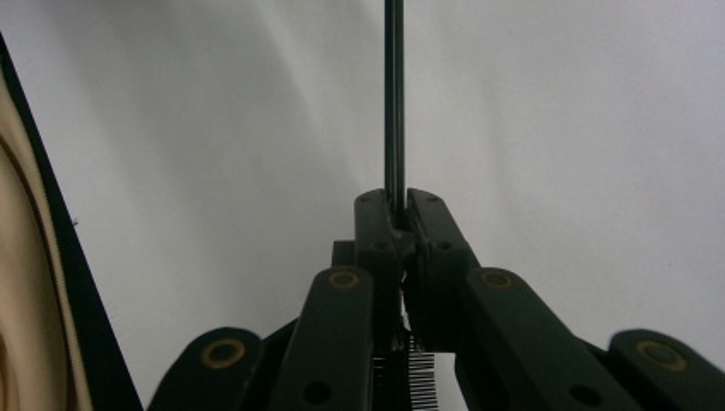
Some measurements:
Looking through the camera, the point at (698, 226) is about 0.160 meters away.
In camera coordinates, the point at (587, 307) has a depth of 0.165 meters.
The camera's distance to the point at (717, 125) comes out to 0.160 meters.
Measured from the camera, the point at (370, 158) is 0.177 meters away.
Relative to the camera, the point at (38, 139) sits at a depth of 0.200 meters.
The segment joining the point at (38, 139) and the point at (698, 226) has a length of 0.327 meters.
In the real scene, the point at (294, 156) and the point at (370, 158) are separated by 0.037 meters, point to point.
